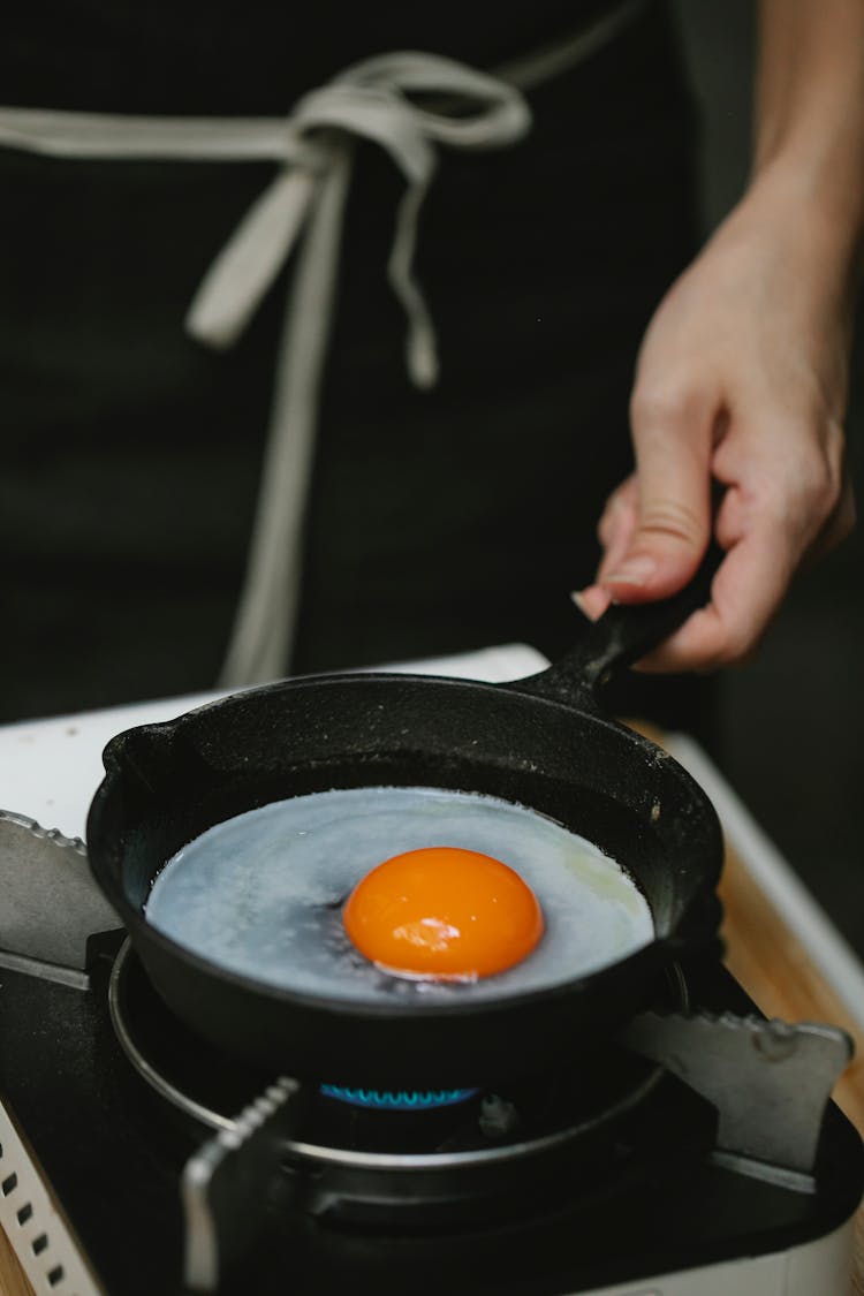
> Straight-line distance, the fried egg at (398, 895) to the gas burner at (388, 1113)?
Somewhere around 6.0 centimetres.
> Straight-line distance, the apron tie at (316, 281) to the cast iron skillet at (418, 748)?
Somewhere around 26.0 centimetres.
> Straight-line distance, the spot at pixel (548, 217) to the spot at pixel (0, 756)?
Somewhere around 32.3 centimetres.
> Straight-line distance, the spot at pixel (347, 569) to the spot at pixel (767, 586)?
Somewhere around 25.3 centimetres.
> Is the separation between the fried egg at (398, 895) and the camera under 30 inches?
yes
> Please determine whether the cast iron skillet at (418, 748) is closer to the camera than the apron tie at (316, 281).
yes
